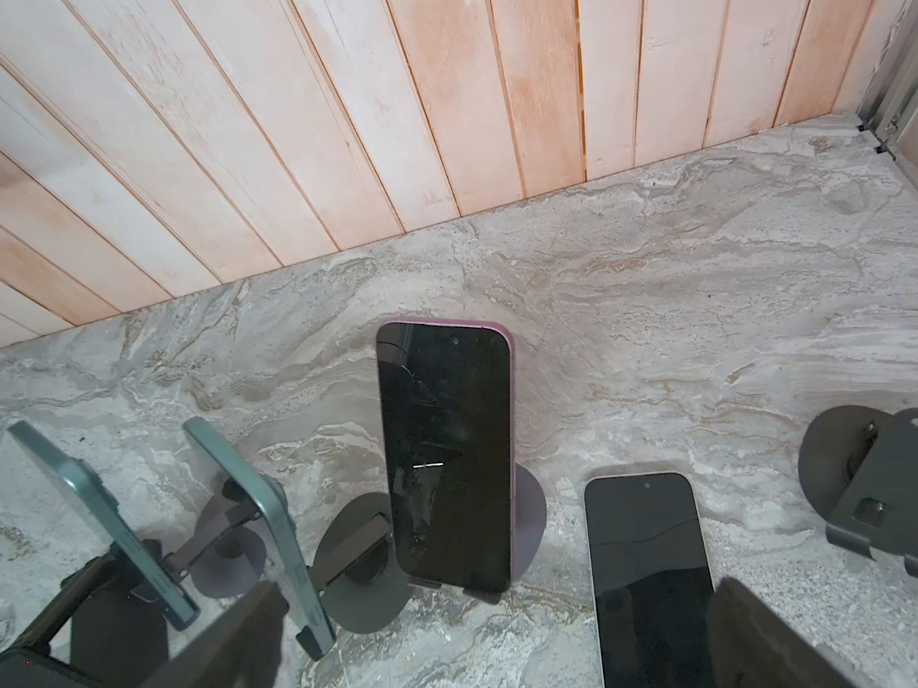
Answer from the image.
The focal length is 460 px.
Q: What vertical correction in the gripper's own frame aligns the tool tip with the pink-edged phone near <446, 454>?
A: It's 6.7 cm down in the gripper's frame.
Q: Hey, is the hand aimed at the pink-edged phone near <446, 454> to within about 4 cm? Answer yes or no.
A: No.
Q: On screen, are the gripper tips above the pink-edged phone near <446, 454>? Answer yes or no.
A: No.
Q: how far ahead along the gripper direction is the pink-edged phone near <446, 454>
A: 12.6 cm or so.
